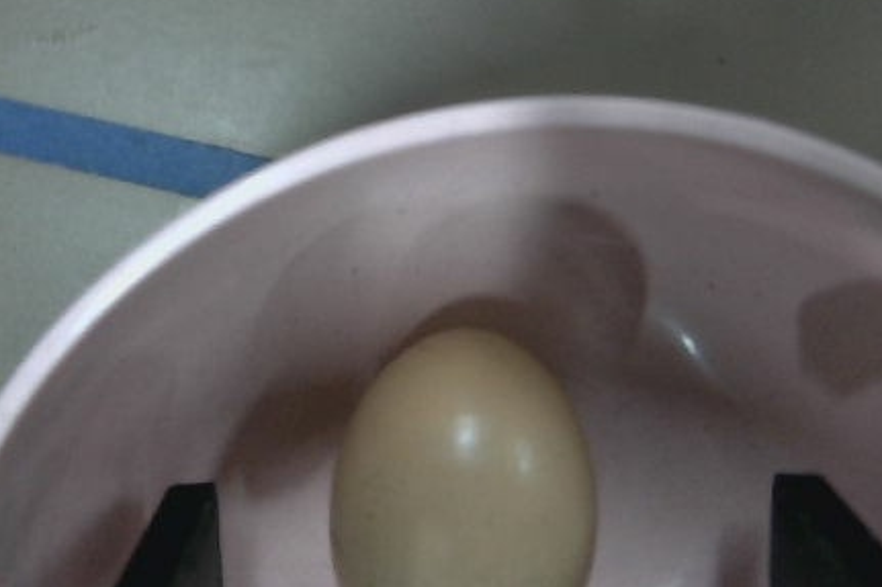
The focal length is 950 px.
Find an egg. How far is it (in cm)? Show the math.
Pixel: (461, 483)
Endpoints: (332, 492), (594, 492)
Size in pixels = 594 - 332 = 262 px
Actual size ≈ 4.2 cm
Distance from the camera = focal length × actual size / size in pixels = 950 × 4.2 / 262 = 15.2 cm
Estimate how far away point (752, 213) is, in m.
0.150
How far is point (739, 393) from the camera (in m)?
0.164
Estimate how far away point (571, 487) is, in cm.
14.7
